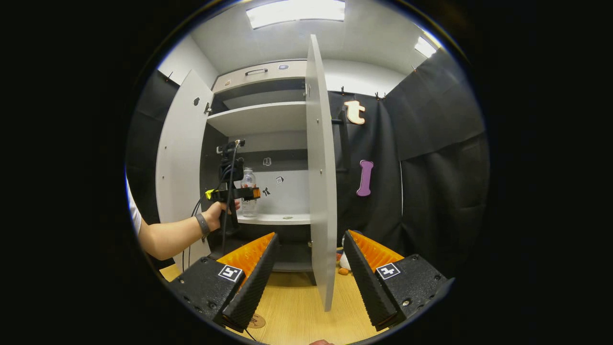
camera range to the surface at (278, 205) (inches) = 32.4
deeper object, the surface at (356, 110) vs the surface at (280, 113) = surface at (356, 110)
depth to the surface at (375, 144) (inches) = 48.3
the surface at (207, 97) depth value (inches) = 22.3
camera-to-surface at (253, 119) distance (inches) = 25.7
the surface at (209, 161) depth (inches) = 27.1
